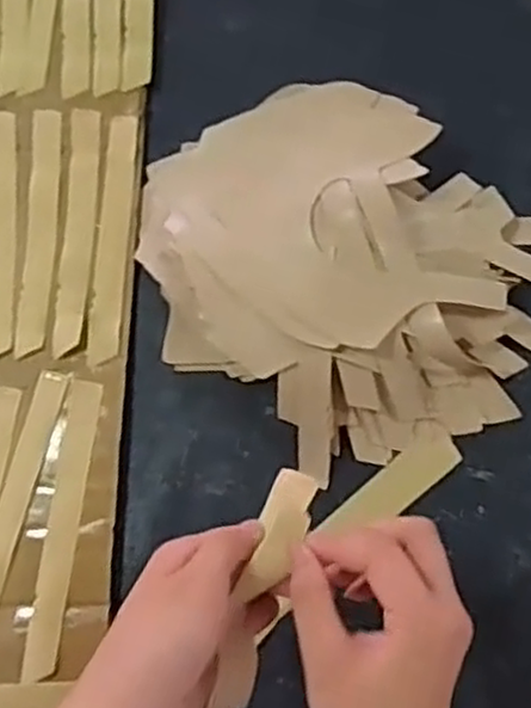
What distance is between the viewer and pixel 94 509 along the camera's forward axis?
0.530 metres

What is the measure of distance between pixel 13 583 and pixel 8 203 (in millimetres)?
247

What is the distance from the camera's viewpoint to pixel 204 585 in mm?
378

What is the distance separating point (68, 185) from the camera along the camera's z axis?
582mm

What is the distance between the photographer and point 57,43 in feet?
1.978

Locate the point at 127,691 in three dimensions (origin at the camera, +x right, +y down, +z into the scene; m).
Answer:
(-0.055, 0.138, 0.357)

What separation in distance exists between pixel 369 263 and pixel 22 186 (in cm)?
25.1

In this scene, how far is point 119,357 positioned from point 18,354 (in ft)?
0.211

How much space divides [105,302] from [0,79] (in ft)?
0.605

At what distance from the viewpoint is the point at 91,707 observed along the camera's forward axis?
0.359 metres

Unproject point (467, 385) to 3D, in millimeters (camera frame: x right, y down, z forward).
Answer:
(131, 19, 526)

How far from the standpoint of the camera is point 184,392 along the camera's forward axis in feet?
1.799

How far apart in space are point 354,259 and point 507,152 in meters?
0.159

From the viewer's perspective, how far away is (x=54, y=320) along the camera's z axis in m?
0.559

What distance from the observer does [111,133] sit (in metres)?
0.588

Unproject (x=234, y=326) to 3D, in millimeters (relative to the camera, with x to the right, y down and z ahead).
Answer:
(-17, -18, 520)

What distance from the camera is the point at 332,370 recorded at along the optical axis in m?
0.502
